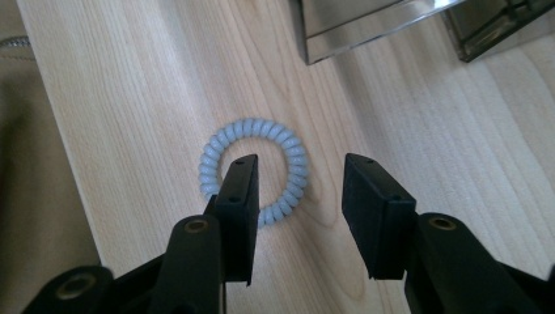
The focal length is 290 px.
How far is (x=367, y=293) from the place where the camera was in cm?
13.5

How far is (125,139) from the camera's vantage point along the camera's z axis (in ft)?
0.48

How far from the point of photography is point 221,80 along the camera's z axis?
0.475 feet

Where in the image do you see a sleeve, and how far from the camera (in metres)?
(33,162), 0.182 metres

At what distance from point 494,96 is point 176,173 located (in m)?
0.16

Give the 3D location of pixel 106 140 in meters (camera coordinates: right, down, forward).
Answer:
(-0.089, -0.008, 0.149)

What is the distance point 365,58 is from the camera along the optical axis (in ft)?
0.46

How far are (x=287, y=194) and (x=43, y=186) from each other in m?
0.16

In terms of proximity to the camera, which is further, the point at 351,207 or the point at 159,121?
the point at 159,121

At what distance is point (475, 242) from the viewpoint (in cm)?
6.1

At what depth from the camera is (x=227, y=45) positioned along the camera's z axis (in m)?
0.14

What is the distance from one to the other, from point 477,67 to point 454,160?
46 millimetres

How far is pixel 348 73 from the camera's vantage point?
139 mm

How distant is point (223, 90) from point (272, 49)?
0.03m

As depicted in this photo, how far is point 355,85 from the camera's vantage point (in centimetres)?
13.9

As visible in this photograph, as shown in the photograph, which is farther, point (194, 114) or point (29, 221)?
point (29, 221)

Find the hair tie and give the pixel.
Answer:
(253, 128)

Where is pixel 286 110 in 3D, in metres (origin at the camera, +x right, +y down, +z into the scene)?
(0.004, -0.023, 0.141)
